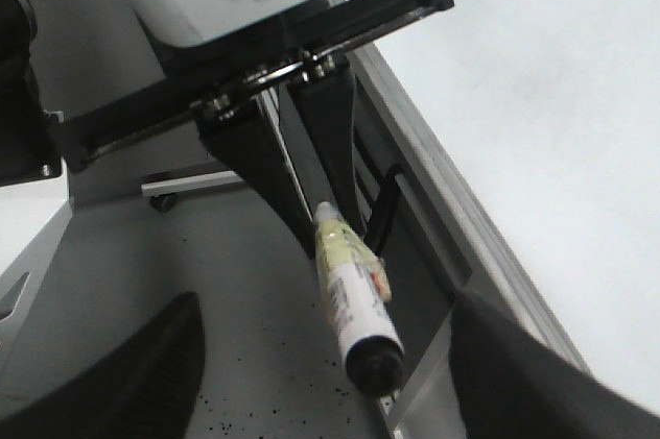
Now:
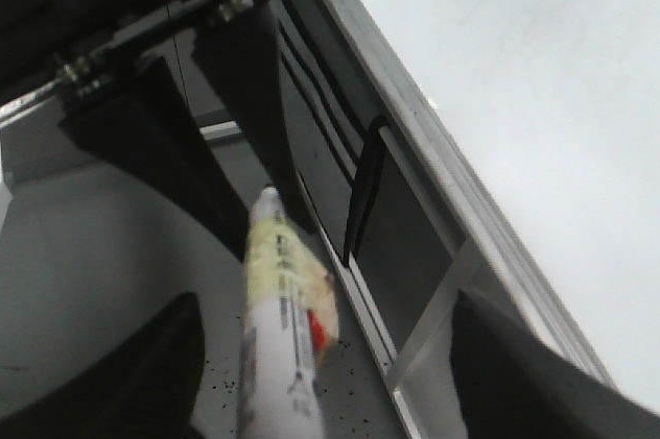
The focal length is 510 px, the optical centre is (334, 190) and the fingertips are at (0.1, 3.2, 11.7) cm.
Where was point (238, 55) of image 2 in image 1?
[324, 100]
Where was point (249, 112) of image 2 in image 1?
[328, 139]
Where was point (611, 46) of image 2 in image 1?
[597, 112]
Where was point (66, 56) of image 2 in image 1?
[215, 93]
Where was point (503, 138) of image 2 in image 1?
[509, 182]
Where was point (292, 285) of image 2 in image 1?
[359, 258]
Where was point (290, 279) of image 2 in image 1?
[357, 254]
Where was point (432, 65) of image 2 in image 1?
[449, 121]
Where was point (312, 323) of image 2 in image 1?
[374, 282]
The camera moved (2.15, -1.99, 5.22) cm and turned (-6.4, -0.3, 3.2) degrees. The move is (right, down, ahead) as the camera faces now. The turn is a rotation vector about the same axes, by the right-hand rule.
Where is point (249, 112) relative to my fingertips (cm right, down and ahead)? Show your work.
Same point in image 1: (328, 139)
Lens distortion: small
Without the rotation = (328, 139) rotated by (6.4, 0.3, -3.2) degrees = (326, 81)
Disparity in x = 326 - 249 = 77 px
Pixels from centre = 326 - 334 = -8 px
Depth = (focal length × move right - pixels from centre × move ahead) / disparity = (510 × 2.15 - (-8) × 5.22) / 77 = (1096.5 - (-41.76)) / 77 = 1138.26 / 77 = 14.8 cm
Right of the camera = (x - centre x) × depth / focal length = (249 - 334) × 14.8 / 510 = -2.5 cm
Down from the camera = (y - centre y) × depth / focal length = (112 - 190) × 14.8 / 510 = -2.3 cm
Offset = (right, down, depth) - fingertips = (-2.5, -2.3, 14.8) - (0.1, 3.2, 11.7) = (-2.6, -5.5, 3.1) cm
Between the fingers? no
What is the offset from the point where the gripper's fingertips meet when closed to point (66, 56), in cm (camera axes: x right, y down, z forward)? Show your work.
Same point in image 1: (215, 93)
Lens distortion: small
Without the rotation = (215, 93) rotated by (6.4, 0.3, -3.2) degrees = (208, 40)
Disparity in x = 208 - 66 = 142 px
Pixels from centre = 208 - 334 = -126 px
Depth = (focal length × move right - pixels from centre × move ahead) / disparity = (510 × 2.15 - (-126) × 5.22) / 142 = (1096.5 - (-657.72)) / 142 = 1754.22 / 142 = 12.4 cm
Right of the camera = (x - centre x) × depth / focal length = (66 - 334) × 12.4 / 510 = -6.5 cm
Down from the camera = (y - centre y) × depth / focal length = (56 - 190) × 12.4 / 510 = -3.3 cm
Offset = (right, down, depth) - fingertips = (-6.5, -3.3, 12.4) - (0.1, 3.2, 11.7) = (-6.6, -6.5, 0.7) cm
Between the fingers? no
